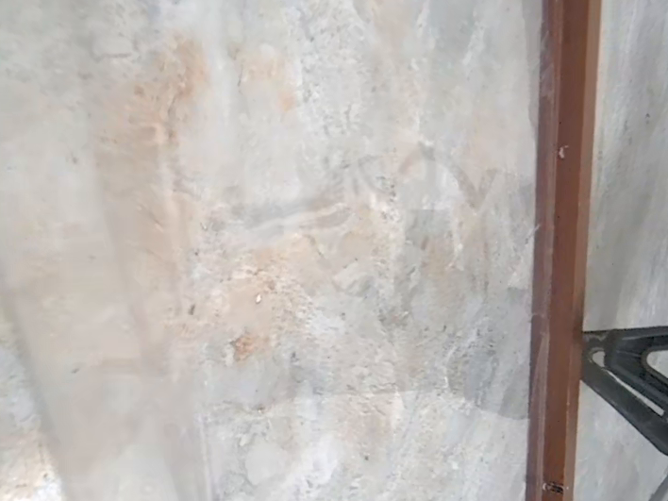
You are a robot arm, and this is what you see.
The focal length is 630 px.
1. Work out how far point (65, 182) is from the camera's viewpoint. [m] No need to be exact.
0.11m
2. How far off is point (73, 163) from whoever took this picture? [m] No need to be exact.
0.12m
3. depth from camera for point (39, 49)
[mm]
109mm
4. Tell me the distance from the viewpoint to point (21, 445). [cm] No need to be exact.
11cm
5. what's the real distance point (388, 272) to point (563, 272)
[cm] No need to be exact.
15cm
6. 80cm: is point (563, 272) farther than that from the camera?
no
